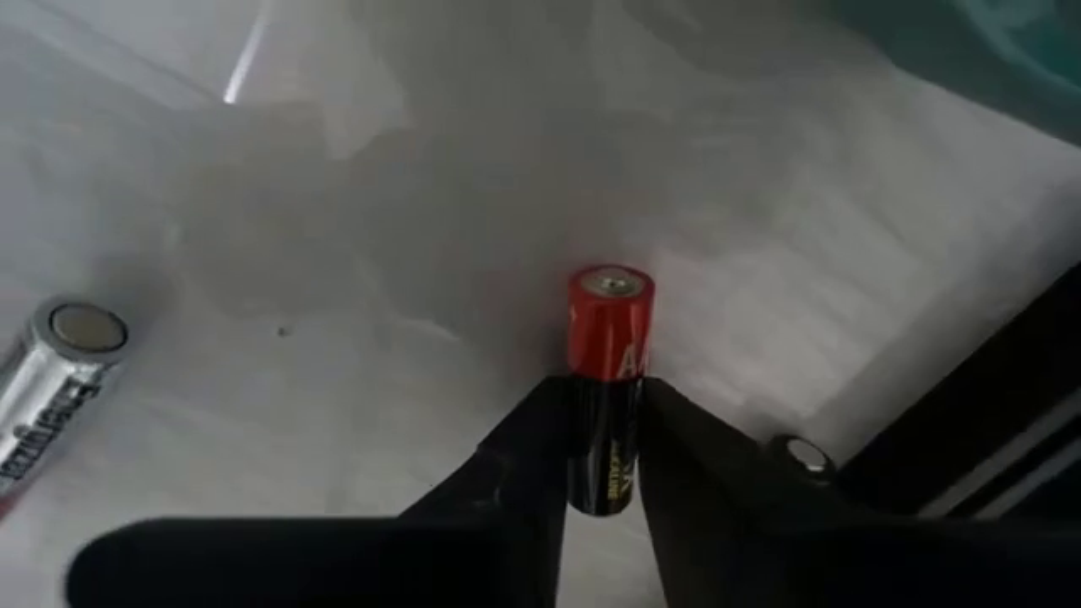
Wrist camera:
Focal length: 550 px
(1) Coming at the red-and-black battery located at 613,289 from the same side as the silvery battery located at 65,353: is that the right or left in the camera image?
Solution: Left.
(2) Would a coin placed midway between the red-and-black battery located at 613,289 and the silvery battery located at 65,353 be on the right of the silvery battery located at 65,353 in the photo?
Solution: Yes.
